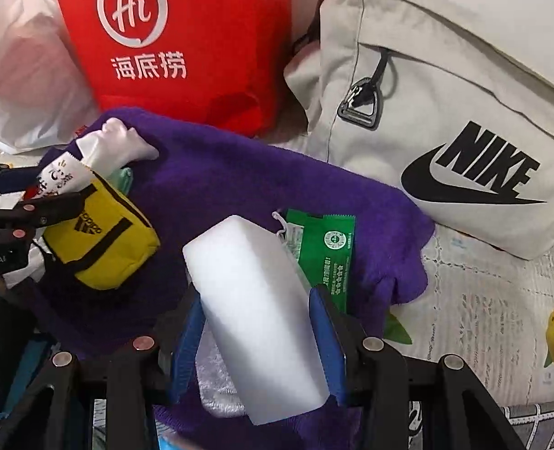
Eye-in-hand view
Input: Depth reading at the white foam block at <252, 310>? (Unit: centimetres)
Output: 10.5 cm
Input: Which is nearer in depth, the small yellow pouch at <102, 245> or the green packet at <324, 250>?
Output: the small yellow pouch
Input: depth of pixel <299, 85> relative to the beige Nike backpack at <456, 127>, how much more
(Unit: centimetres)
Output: 6.6 cm
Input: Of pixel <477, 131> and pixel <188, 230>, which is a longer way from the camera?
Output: pixel <188, 230>
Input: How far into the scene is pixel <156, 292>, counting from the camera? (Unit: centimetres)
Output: 18.5 cm
